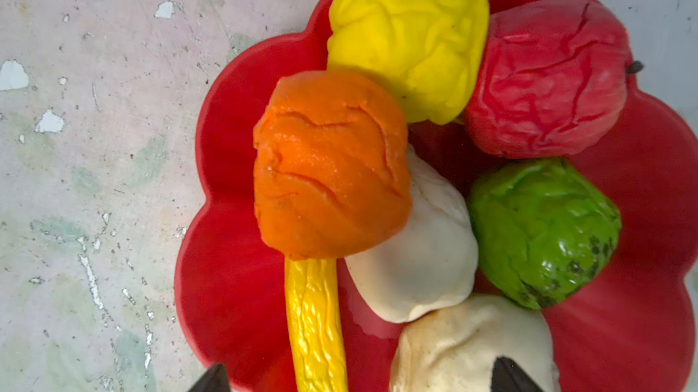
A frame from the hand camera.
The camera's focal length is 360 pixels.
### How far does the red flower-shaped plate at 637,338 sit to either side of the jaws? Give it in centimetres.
Maybe 14.4 cm to the right.

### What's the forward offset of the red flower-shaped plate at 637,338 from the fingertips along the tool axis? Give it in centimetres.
6.4 cm.

